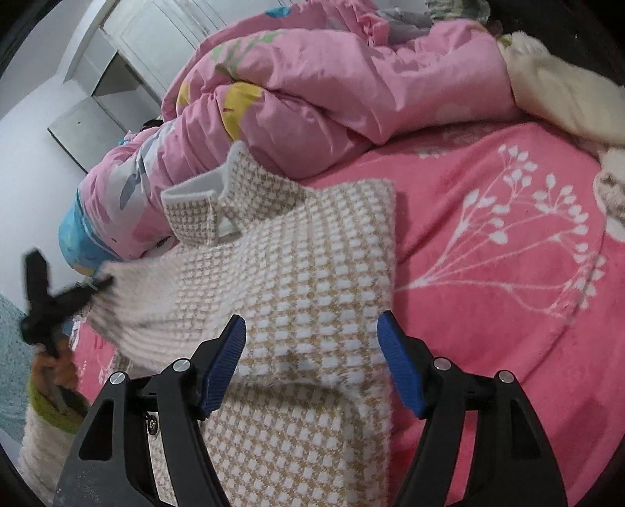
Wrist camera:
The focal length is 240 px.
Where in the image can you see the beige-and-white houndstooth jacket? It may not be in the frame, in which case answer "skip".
x=297, y=273
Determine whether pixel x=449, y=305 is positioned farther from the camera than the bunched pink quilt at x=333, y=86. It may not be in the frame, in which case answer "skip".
no
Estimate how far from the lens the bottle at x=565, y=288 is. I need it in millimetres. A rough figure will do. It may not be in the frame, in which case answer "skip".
skip
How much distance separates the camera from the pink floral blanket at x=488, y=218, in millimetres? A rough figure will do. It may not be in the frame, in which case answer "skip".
about 155 mm
